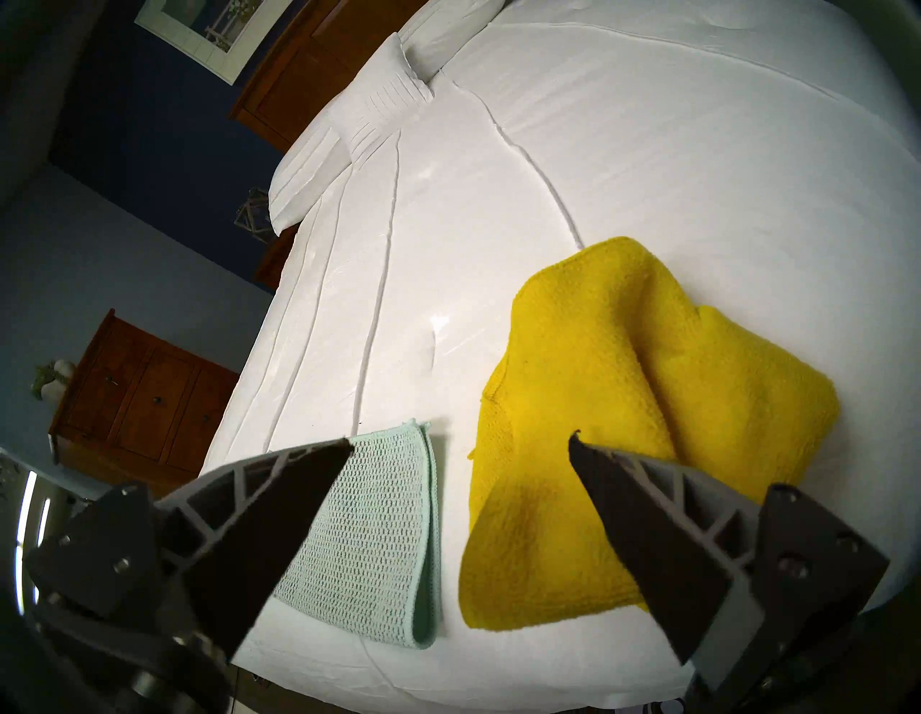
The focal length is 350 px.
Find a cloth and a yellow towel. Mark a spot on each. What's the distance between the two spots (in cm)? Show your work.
Cloth: pixel (366, 569), depth ~ 21.8 cm
Yellow towel: pixel (612, 355), depth ~ 12.5 cm
Offset in the image plane ~ 18.5 cm
Depth offset = 21.8 - 12.5 = 9.3 cm
Total distance = sqrt(offset in the image plane**2 + depth offset**2) = sqrt(18.5**2 + 9.3**2) = 20.7 cm
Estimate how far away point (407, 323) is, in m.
0.376
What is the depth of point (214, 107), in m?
1.637
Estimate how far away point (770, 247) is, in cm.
15.0
